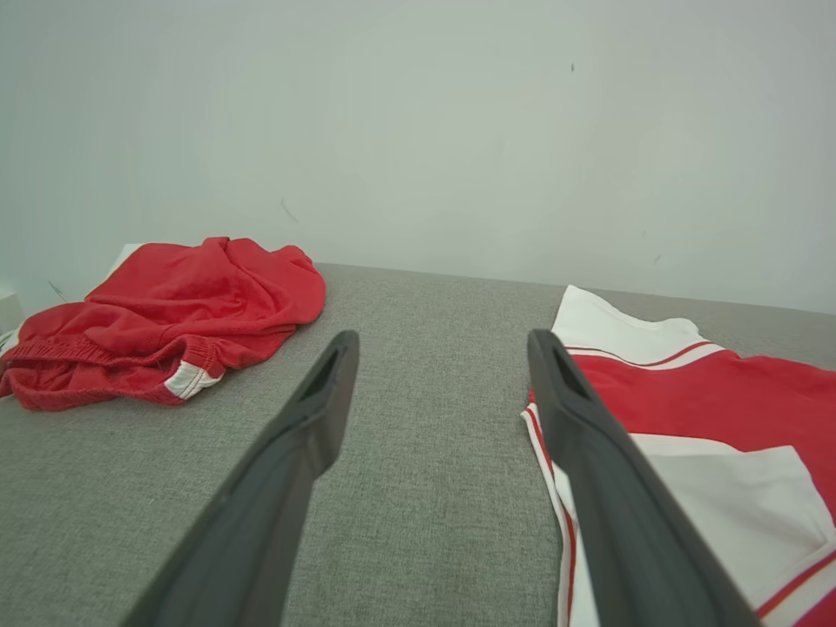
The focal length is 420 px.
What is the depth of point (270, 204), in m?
0.632
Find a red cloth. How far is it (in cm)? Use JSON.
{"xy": [138, 340], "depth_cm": 28.5}
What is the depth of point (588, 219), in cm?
61.1
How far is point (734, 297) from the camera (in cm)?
64.3
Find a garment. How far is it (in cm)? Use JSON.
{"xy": [826, 467], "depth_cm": 23.9}
